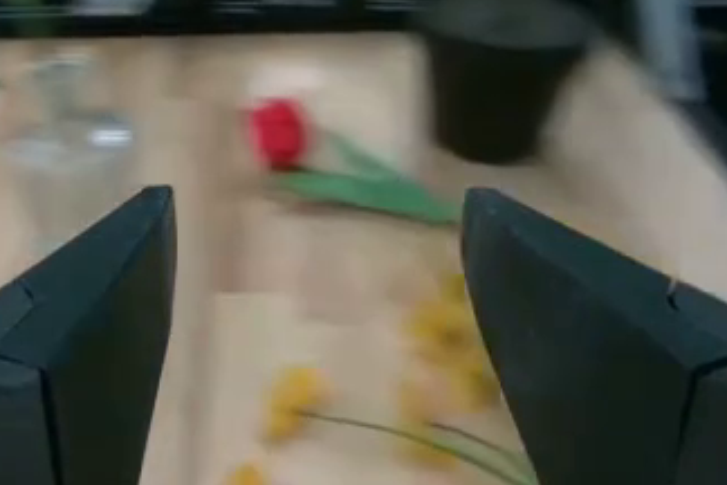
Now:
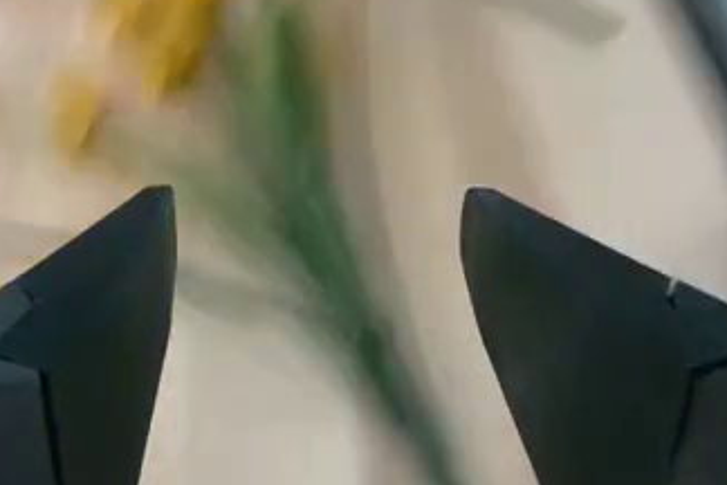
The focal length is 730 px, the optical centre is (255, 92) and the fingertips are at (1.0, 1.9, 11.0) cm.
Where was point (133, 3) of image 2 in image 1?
[440, 328]
